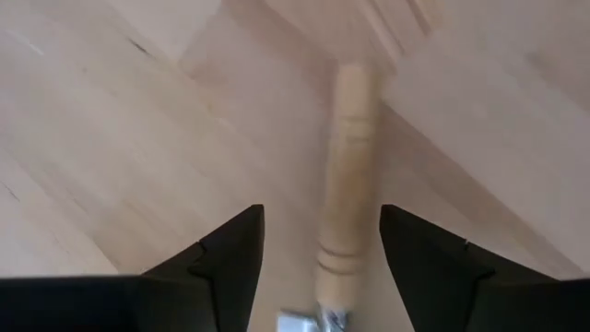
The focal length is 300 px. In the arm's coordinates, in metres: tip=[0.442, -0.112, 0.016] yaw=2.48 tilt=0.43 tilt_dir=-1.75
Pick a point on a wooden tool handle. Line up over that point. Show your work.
Wooden tool handle: at (348, 175)
Going straight down, the gripper lands at: (330, 214)
Gap right in the picture: about 0.008 m
Gap up in the picture: about 0.016 m
Picture right, in the arm's axes = (cos(yaw), sin(yaw)) = (cos(2.48), sin(2.48)) = (-0.789, 0.614)
Picture up, in the arm's axes = (-sin(yaw), cos(yaw)) = (-0.614, -0.789)
Move = gap right * picture right + gap up * picture up = 0.008 * (-0.789, 0.614) + 0.016 * (-0.614, -0.789) = (-0.016, -0.008) m
Goal = tip + move = (0.442, -0.112) + (-0.016, -0.008) = (0.426, -0.120) m
Distance to move = sqrt((-0.016)^2 + (-0.008)^2) = 0.018 m
Lined up to begin with (within 0.02 m)? 0.018 < 0.02, so yes
